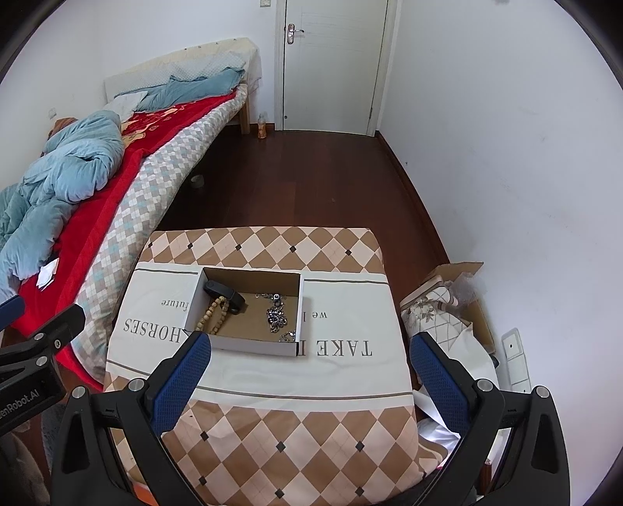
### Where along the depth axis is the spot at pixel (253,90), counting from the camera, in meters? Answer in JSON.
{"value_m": 1.587}

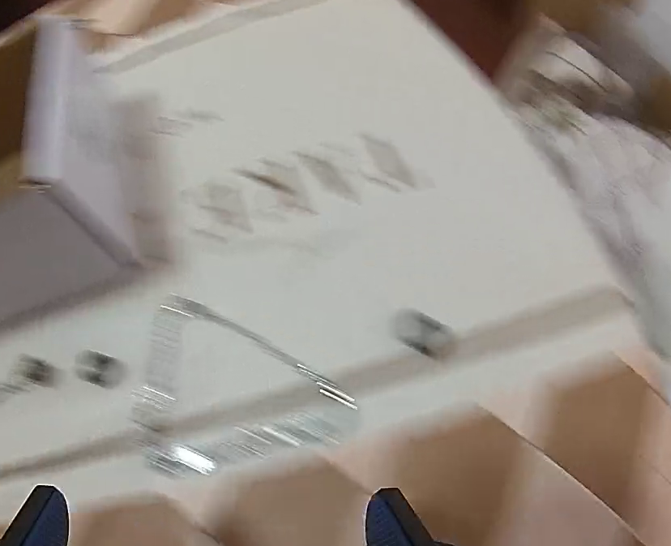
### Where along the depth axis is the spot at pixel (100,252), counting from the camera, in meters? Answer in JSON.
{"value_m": 0.179}

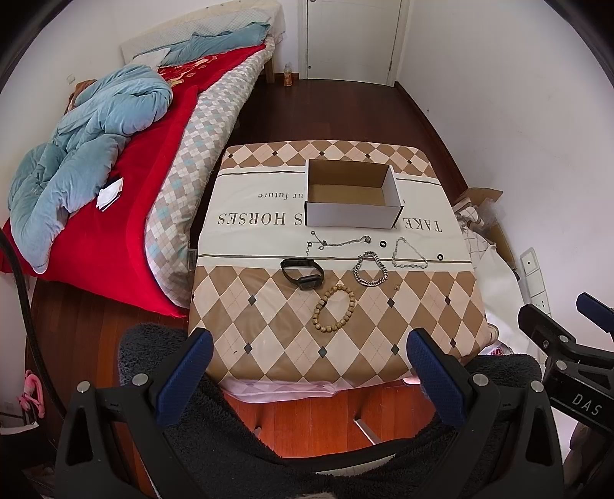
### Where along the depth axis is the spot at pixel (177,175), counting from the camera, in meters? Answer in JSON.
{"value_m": 0.508}

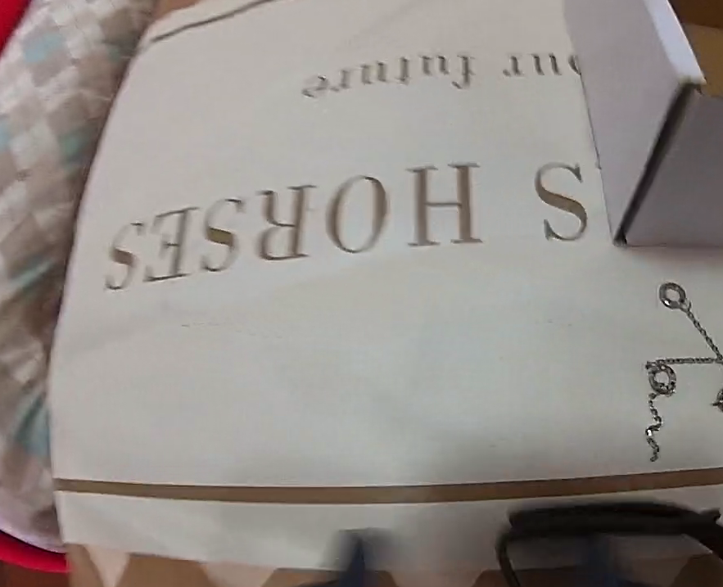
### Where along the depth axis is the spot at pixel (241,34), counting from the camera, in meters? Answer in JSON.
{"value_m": 0.220}

